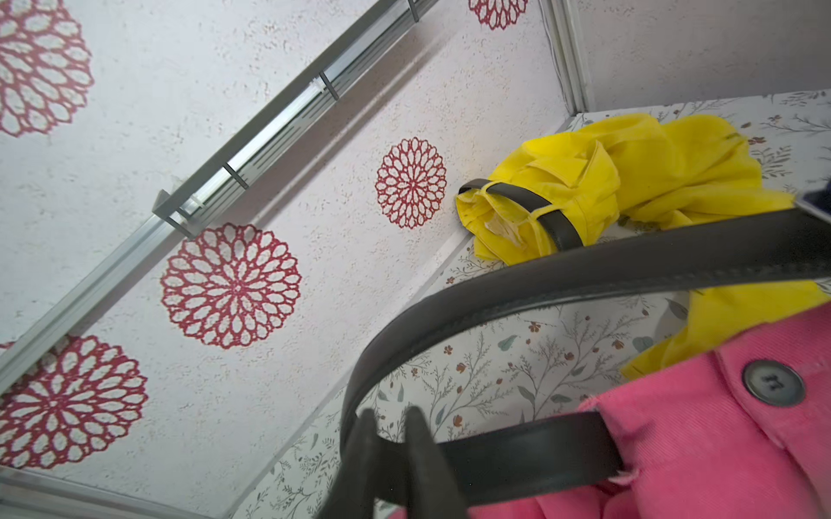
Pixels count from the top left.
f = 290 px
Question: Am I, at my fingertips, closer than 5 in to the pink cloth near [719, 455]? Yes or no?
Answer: No

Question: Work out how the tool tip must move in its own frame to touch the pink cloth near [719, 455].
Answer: 6.6 in right / 2.6 in down / 1.1 in forward

